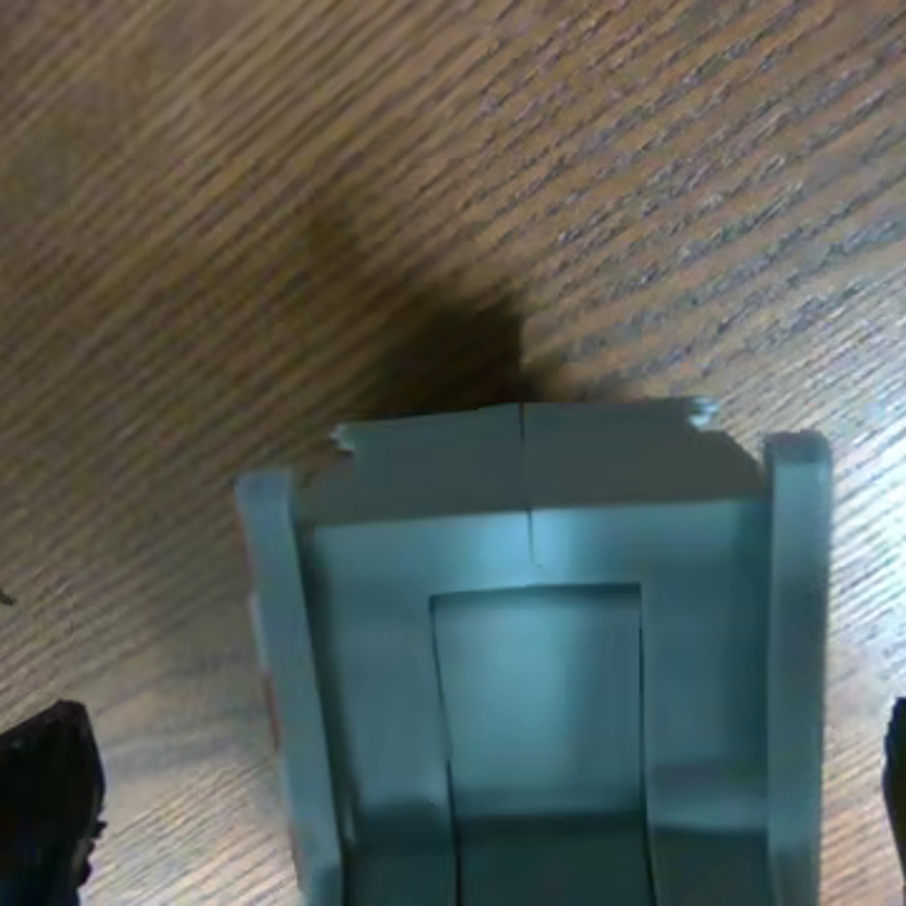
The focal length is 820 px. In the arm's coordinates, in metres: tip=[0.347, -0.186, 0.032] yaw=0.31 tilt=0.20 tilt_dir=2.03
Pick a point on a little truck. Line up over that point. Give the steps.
Little truck: pixel (529, 658)
Where the gripper would land: (469, 749)
Gap right in the image ≈ 0.006 m
Gap up in the image ≈ 0.021 m
Image right, in the arm's axes = (cos(yaw), sin(yaw)) = (cos(0.31), sin(0.31)) = (0.952, 0.305)
Image up, in the arm's axes = (-sin(yaw), cos(yaw)) = (-0.305, 0.952)
Move = gap right × image right + gap up × image up = 0.006 × (0.952, 0.305) + 0.021 × (-0.305, 0.952) = (-0.001, 0.022) m
New position = tip + move = (0.347, -0.186) + (-0.001, 0.022) = (0.346, -0.164) m
Distance to move = √((-0.001)² + 0.022²) = 0.022 m
Lined up before moving (within 0.02 m)? 0.022 ≥ 0.02, so no
